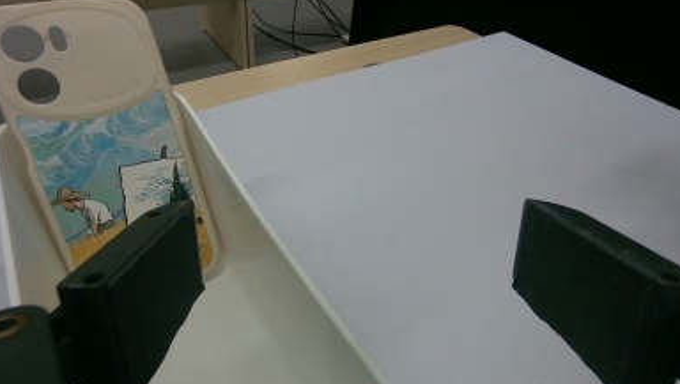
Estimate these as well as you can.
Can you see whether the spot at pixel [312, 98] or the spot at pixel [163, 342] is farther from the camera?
The spot at pixel [312, 98].
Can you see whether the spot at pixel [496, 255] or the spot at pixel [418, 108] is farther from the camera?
The spot at pixel [418, 108].
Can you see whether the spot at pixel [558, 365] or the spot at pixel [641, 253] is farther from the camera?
The spot at pixel [558, 365].
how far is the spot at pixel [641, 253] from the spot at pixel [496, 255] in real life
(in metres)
Around 0.232 meters.
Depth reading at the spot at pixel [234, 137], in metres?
Around 0.359 meters.
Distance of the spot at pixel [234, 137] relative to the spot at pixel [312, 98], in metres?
Around 0.109 meters.
